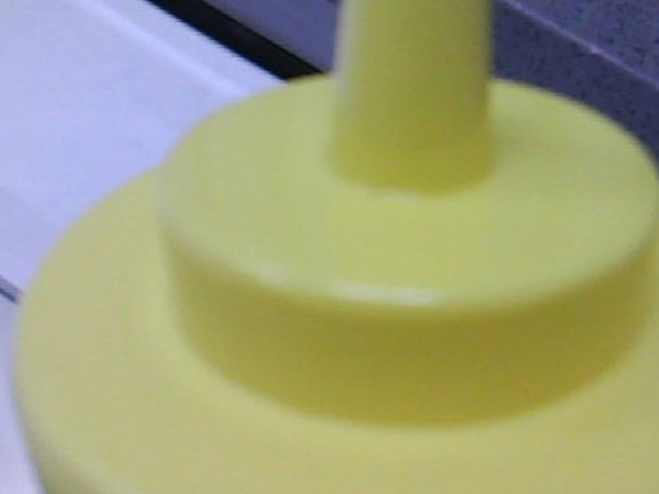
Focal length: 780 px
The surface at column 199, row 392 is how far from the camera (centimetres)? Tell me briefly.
Close to 5.7cm.
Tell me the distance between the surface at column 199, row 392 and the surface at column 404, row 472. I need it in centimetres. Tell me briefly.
They're about 1.6cm apart.
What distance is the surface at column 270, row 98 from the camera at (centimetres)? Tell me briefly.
The surface at column 270, row 98 sits about 7.8cm away.
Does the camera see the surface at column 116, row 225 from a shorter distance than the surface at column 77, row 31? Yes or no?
Yes
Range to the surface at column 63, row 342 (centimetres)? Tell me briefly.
Close to 6.3cm.
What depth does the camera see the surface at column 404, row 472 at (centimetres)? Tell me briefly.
Looks like 5.3cm.
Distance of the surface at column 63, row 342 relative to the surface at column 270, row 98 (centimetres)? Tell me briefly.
The distance is about 3.0cm.
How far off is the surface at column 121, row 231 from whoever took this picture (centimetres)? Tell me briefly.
Estimated at 7.2cm.
